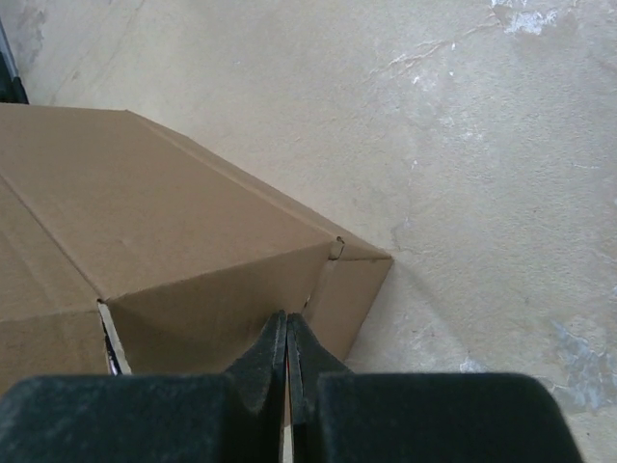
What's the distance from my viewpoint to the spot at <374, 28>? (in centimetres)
21.0 cm from the camera.
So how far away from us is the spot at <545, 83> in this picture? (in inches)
Around 6.5 in.
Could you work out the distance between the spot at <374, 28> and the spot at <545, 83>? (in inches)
About 3.4 in, straight-line.
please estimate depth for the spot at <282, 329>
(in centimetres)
Its depth is about 12.3 cm.
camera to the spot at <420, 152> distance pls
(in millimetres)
I'd say 194 mm.
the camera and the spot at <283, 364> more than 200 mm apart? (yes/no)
No.
